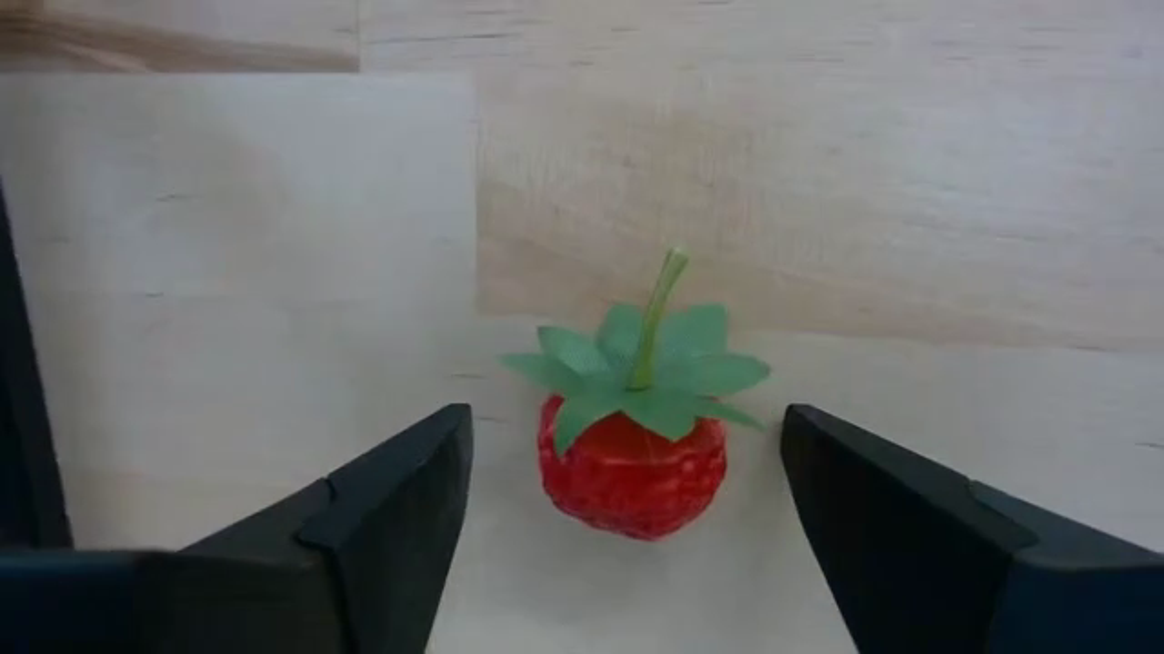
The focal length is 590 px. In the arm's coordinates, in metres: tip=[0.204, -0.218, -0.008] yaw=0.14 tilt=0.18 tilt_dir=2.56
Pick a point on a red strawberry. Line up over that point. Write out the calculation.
Red strawberry: at (633, 467)
Going straight down, the gripper lands at: (641, 435)
Error right in the image ≈ 0.000 m
Error up in the image ≈ 0.005 m (as if seen from straight overhead; perspective puts the point's pixel below the landing spot)
Image right, in the arm's axes = (cos(yaw), sin(yaw)) = (cos(0.14), sin(0.14)) = (0.990, 0.140)
Image up, in the arm's axes = (-sin(yaw), cos(yaw)) = (-0.140, 0.990)
Move = error right × image right + error up × image up = 0.000 × (0.990, 0.140) + 0.005 × (-0.140, 0.990) = (-0.001, 0.005) m
Target = tip + move = (0.204, -0.218) + (-0.001, 0.005) = (0.203, -0.213) m
Length of the move = √((-0.001)² + 0.005²) = 0.005 m
Lined up to begin with (within 0.02 m)? 0.005 < 0.02, so yes
